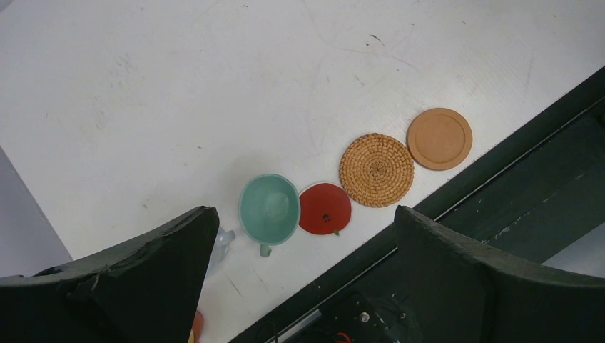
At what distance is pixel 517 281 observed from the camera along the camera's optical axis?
6.2 centimetres

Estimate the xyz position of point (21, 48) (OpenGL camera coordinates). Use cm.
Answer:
(-51.3, 22.7, -54.9)

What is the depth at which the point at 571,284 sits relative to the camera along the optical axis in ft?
0.18

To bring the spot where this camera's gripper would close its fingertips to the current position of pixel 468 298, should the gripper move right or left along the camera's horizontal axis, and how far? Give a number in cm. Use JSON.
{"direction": "right", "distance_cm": 4.4}

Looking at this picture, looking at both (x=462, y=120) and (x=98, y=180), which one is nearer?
(x=462, y=120)

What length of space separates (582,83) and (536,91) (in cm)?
6.2

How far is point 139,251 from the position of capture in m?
0.09

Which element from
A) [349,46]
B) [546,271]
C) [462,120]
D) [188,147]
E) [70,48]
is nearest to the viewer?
[546,271]

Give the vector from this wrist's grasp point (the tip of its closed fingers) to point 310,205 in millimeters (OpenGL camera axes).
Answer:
(7, -27, -319)

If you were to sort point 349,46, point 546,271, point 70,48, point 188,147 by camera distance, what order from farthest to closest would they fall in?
point 70,48 → point 188,147 → point 349,46 → point 546,271

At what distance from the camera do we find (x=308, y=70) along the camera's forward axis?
47.7 centimetres

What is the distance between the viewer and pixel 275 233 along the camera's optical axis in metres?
0.44

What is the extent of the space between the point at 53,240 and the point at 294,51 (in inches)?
20.65

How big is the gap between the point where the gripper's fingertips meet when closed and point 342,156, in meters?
0.32

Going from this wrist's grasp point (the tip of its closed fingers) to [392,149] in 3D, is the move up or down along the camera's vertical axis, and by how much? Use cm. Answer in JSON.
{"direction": "up", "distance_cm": 5.5}

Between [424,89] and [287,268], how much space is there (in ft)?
1.10

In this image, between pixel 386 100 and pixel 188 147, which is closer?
pixel 386 100

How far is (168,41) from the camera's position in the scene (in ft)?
1.67

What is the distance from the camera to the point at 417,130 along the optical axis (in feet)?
1.47

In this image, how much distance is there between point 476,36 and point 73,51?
662 mm

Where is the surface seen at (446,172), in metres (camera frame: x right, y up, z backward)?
(0.202, 0.004, -0.447)

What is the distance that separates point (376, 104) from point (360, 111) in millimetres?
25

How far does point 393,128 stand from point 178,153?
1.124ft

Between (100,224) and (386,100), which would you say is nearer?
(386,100)

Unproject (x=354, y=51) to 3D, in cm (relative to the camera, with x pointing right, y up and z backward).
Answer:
(7.2, 18.8, -46.9)

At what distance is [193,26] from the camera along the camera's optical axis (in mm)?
505

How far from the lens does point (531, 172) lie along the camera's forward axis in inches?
17.08
